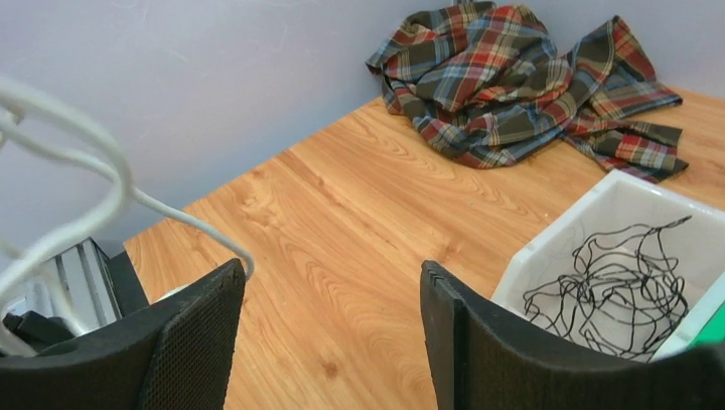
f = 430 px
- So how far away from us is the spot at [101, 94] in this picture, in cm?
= 52.1
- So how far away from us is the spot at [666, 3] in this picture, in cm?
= 55.8
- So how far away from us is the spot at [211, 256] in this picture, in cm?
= 52.3
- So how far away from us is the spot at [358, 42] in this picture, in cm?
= 71.1
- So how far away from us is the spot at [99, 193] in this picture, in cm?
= 57.5
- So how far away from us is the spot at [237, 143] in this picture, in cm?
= 66.1
